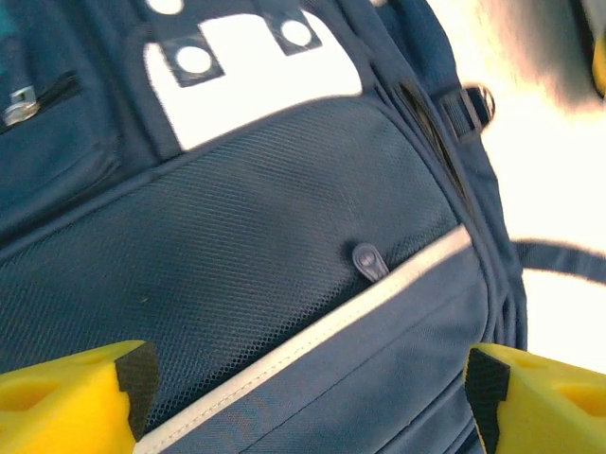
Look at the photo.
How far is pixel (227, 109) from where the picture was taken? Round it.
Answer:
18 cm
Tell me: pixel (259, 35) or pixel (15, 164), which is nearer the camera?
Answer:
pixel (15, 164)
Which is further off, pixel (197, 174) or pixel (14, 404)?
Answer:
pixel (197, 174)
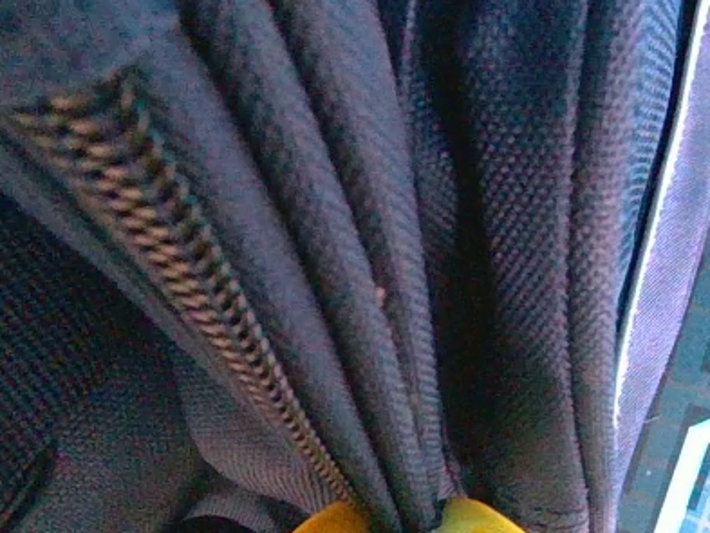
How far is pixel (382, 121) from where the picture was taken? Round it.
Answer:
6 cm
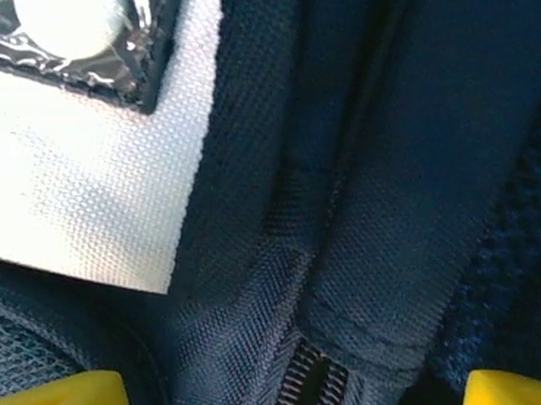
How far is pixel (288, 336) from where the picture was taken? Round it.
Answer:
10 cm
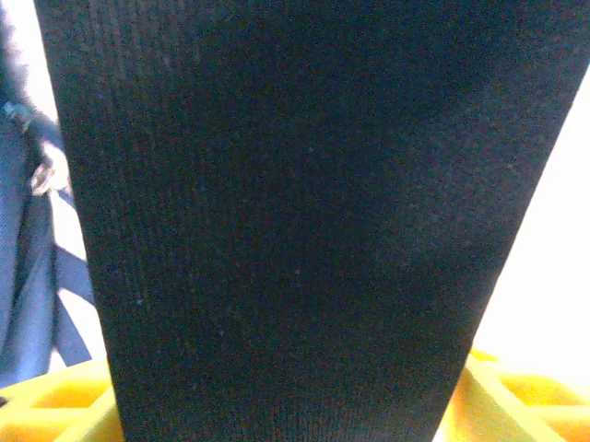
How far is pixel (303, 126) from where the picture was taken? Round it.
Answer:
5 cm
